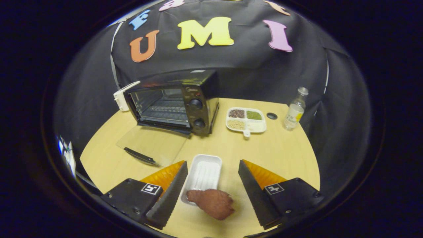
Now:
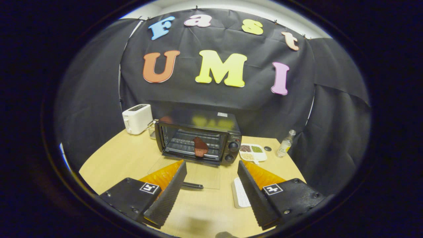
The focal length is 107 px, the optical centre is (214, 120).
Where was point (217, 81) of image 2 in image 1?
[201, 43]
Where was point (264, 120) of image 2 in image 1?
[269, 81]
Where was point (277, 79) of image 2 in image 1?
[273, 35]
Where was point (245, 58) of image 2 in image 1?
[229, 19]
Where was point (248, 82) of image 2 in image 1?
[238, 39]
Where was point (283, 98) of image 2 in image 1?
[289, 57]
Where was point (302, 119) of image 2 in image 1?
[319, 85]
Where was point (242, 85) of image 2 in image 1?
[231, 43]
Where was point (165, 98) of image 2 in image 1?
[154, 71]
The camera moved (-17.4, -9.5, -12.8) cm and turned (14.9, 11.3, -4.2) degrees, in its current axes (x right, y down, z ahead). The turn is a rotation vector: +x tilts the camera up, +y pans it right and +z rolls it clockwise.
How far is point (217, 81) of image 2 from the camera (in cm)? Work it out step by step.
Same point in image 1: (201, 43)
Lens distortion: too large to triangulate
Depth by eye: about 72.0 cm
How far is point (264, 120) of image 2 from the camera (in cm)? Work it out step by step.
Same point in image 1: (269, 81)
Lens distortion: too large to triangulate
Depth by eye: about 80.8 cm
